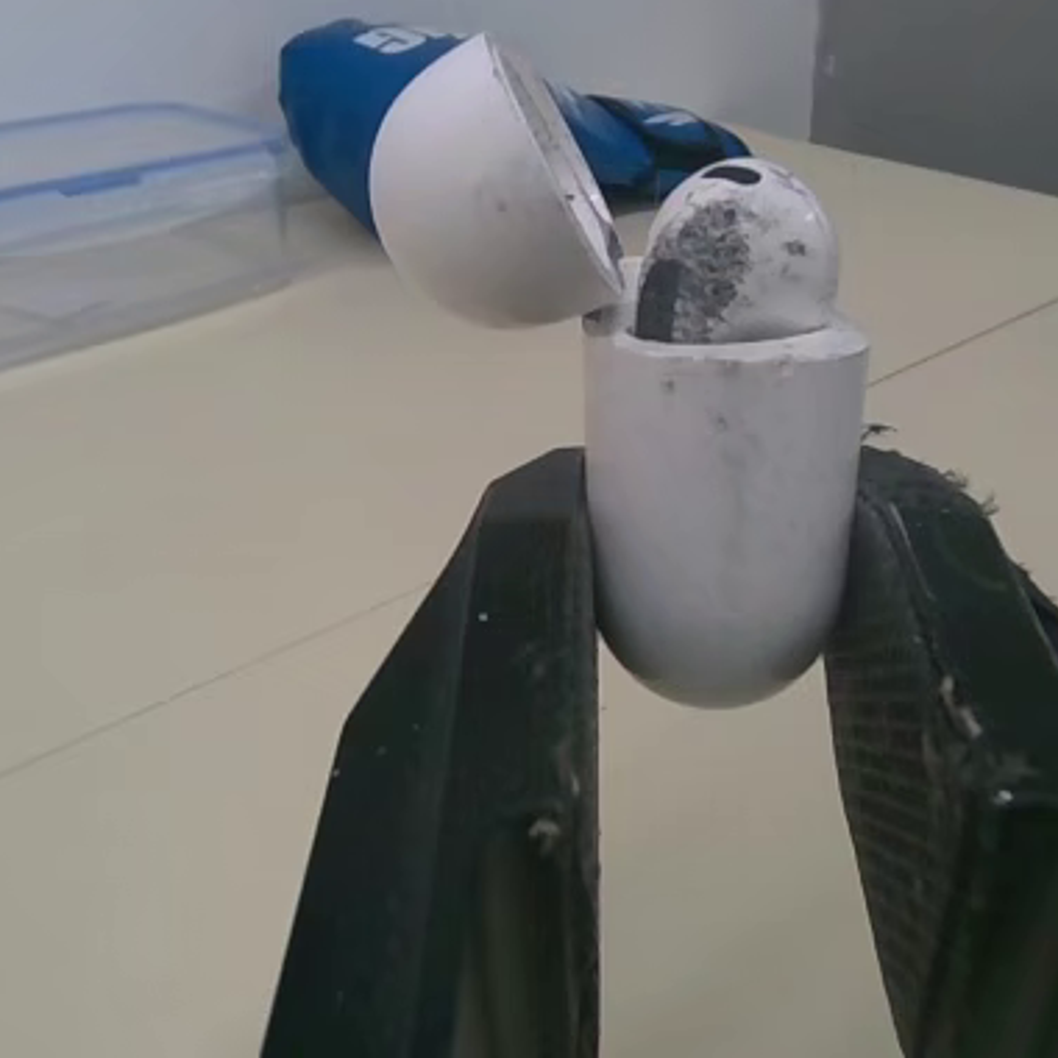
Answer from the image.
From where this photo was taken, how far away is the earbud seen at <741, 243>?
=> 7.3 centimeters, roughly.
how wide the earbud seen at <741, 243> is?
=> About 1.3 centimeters.
